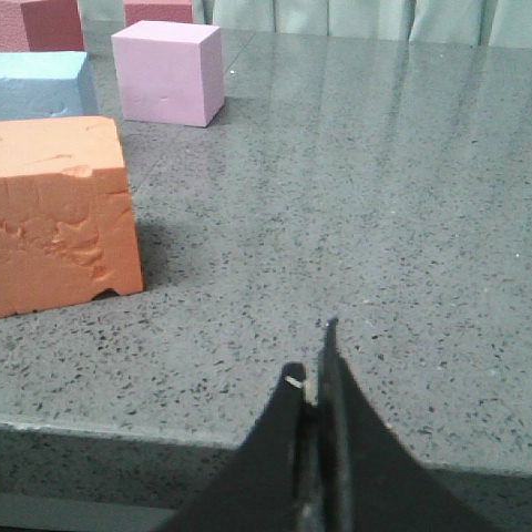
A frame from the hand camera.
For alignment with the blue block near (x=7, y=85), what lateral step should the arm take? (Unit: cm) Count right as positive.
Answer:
-16.3
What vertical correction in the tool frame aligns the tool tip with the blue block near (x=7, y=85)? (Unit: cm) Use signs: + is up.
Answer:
5.1
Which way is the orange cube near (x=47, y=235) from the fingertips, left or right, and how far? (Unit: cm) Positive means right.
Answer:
-10.2
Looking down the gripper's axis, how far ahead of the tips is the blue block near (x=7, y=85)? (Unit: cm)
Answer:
20.6
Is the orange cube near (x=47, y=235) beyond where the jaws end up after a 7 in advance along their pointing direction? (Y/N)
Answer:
N
